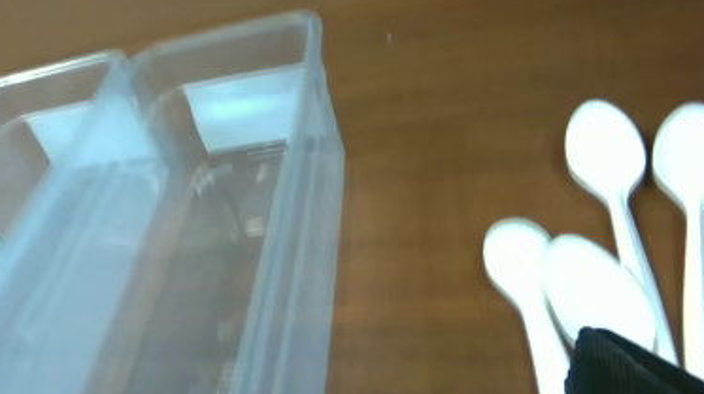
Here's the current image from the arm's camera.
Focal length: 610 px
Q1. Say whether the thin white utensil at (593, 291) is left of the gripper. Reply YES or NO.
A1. NO

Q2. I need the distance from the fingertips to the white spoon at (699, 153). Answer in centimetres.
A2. 30.3

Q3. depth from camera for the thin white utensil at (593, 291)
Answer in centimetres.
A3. 26.7

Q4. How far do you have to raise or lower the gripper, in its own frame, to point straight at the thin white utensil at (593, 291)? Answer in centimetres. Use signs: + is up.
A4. -10.5

